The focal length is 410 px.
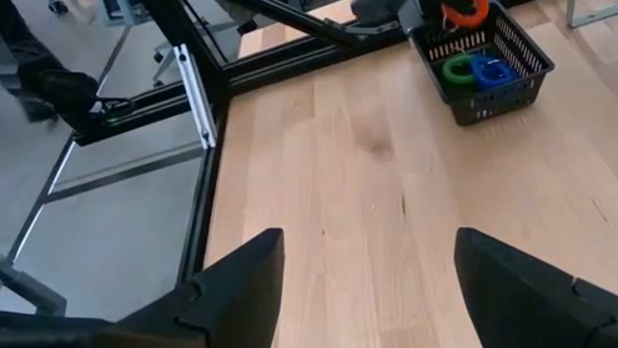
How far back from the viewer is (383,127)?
0.496 metres

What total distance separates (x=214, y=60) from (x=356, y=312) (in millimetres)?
442

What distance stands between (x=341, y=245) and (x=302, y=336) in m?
0.096

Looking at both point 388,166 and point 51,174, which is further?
point 51,174

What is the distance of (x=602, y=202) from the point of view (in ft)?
1.109

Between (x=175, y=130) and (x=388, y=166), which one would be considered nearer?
(x=388, y=166)

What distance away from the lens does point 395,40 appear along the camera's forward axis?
0.593m

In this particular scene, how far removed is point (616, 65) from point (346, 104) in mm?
316

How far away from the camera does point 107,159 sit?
7.508 feet

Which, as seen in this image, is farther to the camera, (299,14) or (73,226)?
(73,226)

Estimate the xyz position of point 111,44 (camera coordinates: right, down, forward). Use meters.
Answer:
(-1.527, -1.009, 3.259)

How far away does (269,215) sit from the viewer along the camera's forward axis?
47.5 centimetres

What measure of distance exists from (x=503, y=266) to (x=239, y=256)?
0.179ft

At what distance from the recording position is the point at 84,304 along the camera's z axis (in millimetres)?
1655

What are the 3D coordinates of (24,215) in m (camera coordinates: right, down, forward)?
(-1.492, 0.218, 2.224)

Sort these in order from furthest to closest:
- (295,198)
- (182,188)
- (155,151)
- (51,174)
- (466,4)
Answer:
(51,174), (155,151), (182,188), (295,198), (466,4)

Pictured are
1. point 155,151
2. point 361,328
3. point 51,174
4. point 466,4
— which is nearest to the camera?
point 361,328

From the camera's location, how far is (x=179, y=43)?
59.2cm

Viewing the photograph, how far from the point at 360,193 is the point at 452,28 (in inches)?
10.25

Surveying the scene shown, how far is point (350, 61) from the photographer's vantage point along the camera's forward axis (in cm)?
61.0

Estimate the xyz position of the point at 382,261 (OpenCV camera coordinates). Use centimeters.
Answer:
(7.1, 8.3, 38.3)

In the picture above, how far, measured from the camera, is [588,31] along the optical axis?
1.539 ft

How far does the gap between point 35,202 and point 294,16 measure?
2.256m
